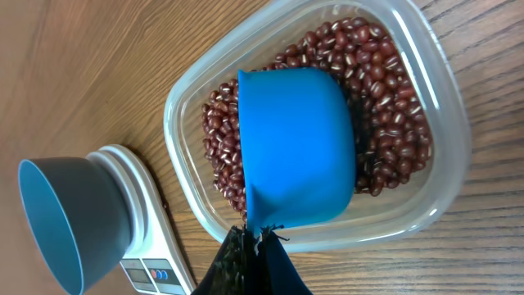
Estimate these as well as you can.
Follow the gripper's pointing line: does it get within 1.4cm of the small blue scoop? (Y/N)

N

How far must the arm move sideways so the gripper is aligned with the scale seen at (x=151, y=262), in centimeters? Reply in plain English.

To line the gripper up with the scale, it needs to move 14.4cm left.

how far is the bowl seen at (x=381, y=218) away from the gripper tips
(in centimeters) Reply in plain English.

Measured at the fingertips, my distance to the bowl seen at (x=381, y=218) is 5.9cm.

